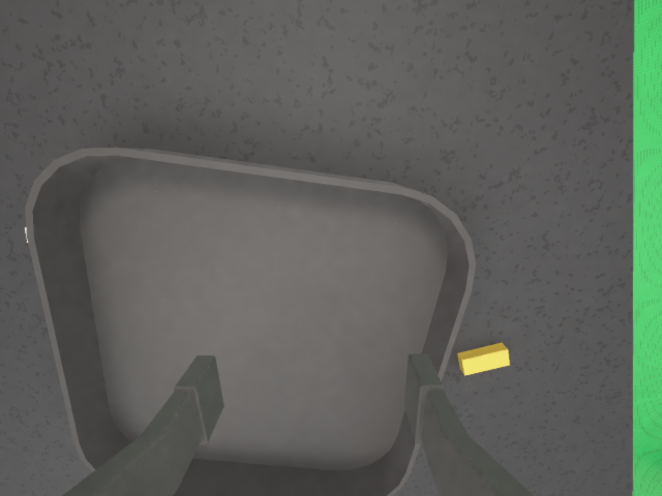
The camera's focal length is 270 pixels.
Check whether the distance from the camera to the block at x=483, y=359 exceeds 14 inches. no
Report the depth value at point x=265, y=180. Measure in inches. 7.6 inches
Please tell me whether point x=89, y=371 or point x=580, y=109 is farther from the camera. point x=89, y=371
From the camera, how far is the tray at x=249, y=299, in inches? 8.7 inches
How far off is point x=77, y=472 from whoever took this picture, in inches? 11.4 inches
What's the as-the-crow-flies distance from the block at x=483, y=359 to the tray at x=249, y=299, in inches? 8.1 inches
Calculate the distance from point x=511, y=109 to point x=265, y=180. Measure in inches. 6.9 inches
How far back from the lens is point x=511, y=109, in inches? 7.1 inches
